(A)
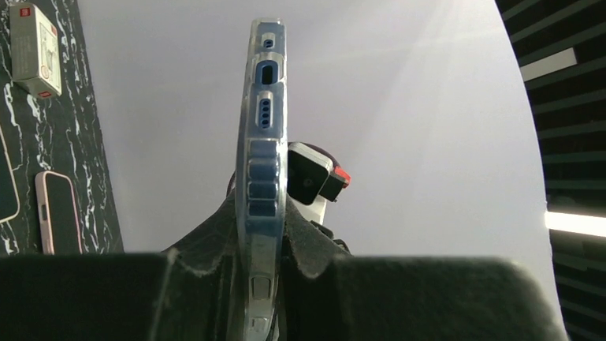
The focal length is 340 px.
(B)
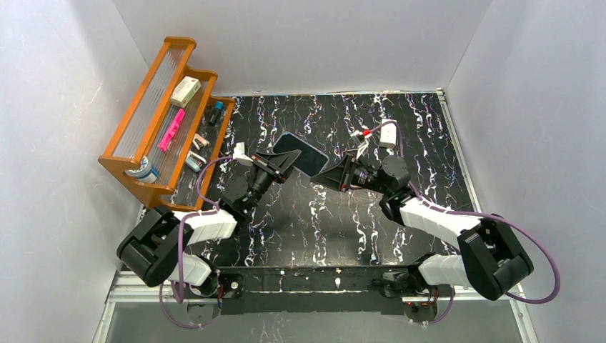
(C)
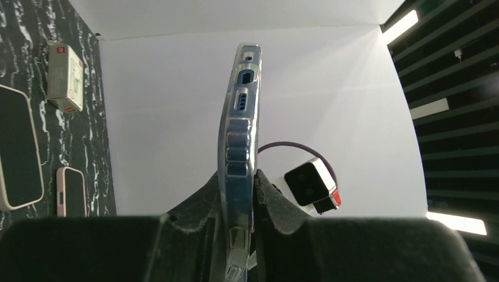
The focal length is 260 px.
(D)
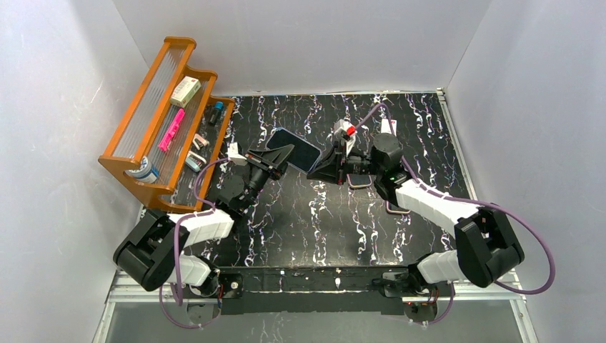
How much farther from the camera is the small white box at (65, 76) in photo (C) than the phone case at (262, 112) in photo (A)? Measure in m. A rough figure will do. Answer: 0.35 metres
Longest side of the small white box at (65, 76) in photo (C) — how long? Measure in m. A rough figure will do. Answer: 0.12 metres
